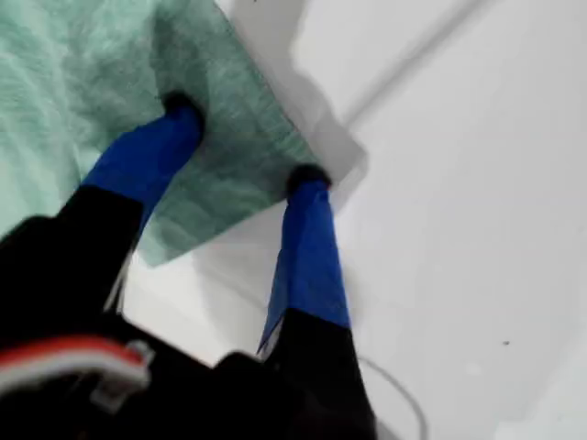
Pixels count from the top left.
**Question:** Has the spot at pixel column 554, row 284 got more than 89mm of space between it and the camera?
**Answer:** Yes

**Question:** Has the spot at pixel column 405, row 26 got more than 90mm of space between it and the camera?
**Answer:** Yes

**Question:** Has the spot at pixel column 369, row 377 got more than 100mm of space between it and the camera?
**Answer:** Yes

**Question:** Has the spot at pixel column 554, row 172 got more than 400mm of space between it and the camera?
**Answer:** No

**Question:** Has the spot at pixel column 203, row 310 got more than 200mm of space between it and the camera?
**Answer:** Yes

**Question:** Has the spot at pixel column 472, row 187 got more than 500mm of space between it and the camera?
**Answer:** No

